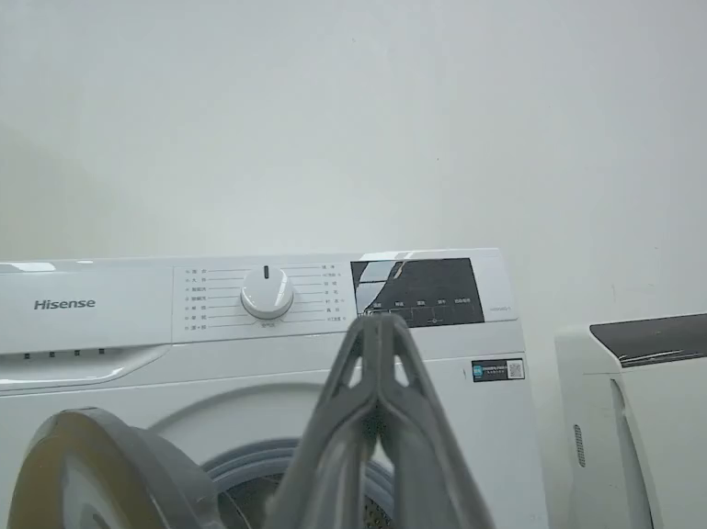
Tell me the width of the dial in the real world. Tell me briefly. Width-wise, the dial comes in at 54 mm.
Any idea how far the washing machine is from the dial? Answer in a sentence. The Euclidean distance from the washing machine to the dial measures 193 mm.
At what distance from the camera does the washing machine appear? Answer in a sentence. The distance between the camera and the washing machine comes out to 437 mm.
